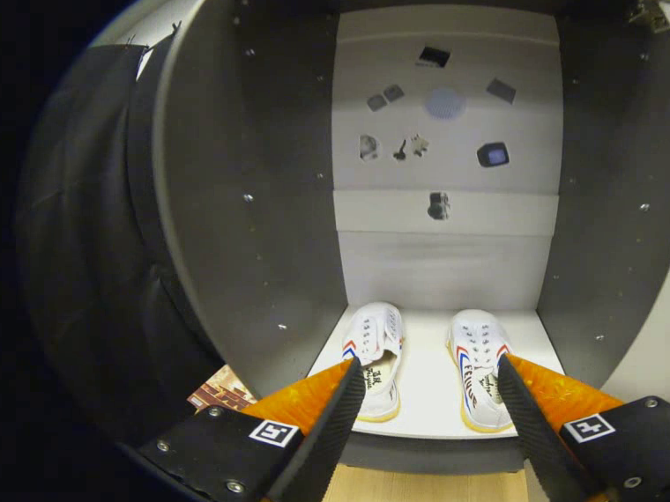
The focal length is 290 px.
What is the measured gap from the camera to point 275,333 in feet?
0.953

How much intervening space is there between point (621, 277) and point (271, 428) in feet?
0.897

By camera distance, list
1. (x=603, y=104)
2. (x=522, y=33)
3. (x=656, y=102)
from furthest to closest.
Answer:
(x=522, y=33)
(x=603, y=104)
(x=656, y=102)

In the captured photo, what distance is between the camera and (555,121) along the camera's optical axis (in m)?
0.260

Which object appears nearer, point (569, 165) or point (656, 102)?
point (656, 102)

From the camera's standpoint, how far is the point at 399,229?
0.397 m

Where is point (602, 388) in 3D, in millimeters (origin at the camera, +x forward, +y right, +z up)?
(147, 223, -155)

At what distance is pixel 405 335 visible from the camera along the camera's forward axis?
38.8cm

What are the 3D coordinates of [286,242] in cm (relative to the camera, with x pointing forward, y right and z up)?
(31.4, -5.3, 1.0)

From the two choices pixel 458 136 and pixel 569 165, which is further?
pixel 458 136

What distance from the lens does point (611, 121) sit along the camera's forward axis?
146 millimetres

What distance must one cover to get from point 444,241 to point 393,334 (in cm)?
16.7

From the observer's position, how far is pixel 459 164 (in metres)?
0.336

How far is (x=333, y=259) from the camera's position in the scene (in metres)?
0.423

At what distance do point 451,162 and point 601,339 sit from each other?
30.5cm

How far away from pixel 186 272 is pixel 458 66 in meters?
0.406

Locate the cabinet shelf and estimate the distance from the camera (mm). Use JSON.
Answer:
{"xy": [425, 408], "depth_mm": 259}

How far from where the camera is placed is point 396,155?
363 mm
